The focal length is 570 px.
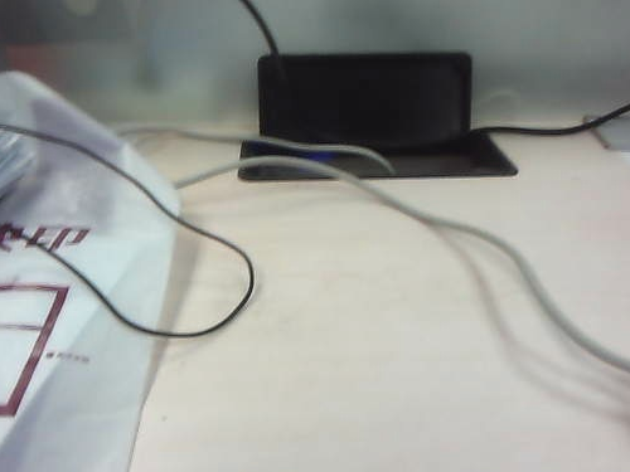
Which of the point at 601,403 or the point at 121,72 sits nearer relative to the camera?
the point at 601,403

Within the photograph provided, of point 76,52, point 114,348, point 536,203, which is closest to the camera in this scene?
point 114,348

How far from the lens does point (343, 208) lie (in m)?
0.483

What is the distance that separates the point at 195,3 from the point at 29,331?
0.407 metres

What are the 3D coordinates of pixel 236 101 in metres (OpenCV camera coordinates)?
(-0.088, -0.150, 0.644)

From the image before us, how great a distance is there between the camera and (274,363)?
322 mm

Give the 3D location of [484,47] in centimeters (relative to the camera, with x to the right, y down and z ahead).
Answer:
(18.2, -20.3, 63.0)

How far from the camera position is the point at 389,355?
327mm

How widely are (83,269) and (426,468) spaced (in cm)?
23.0

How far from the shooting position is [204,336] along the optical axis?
34.1cm

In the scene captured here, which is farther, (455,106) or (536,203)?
(455,106)

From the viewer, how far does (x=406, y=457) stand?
0.876 ft

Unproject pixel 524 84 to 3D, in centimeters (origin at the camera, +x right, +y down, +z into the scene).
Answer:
(23.4, -16.8, 65.3)

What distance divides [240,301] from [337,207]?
14.8cm

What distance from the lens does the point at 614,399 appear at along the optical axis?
0.299 metres

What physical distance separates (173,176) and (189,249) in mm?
134

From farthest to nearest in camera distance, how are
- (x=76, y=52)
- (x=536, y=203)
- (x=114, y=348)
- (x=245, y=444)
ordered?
(x=76, y=52) > (x=536, y=203) > (x=114, y=348) > (x=245, y=444)

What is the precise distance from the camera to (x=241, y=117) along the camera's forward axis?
653 millimetres

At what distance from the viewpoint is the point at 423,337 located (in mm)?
341

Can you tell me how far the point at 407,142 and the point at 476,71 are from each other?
12.1 centimetres

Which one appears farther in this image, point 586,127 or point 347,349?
point 586,127

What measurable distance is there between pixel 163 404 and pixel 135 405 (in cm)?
1.4

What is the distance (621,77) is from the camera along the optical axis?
0.653 meters
